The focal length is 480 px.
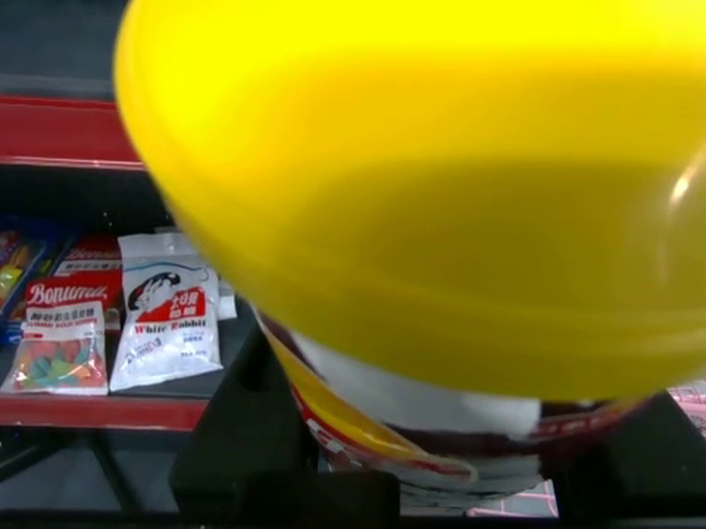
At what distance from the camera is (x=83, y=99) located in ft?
0.97

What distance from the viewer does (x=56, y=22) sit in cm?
36.7

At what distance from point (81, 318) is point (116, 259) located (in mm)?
113

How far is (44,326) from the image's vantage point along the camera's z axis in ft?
2.11

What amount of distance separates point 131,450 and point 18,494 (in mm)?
197

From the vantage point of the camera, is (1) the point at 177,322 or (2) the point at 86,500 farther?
(2) the point at 86,500

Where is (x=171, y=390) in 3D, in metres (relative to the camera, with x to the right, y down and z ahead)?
(-0.225, 0.157, 0.616)

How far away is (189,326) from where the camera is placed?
63.8 cm

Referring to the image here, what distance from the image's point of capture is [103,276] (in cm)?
68.4

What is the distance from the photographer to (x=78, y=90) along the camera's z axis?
0.30 metres

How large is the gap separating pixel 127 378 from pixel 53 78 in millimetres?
417

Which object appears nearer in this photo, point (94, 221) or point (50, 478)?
point (94, 221)

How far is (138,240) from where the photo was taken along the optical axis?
700 mm

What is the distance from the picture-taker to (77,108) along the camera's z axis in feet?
0.97

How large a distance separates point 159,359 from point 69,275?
0.20 m

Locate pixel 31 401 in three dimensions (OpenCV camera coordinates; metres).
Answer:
(-0.394, 0.169, 0.620)

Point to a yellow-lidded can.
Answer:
(505, 191)

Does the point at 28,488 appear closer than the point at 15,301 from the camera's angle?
No
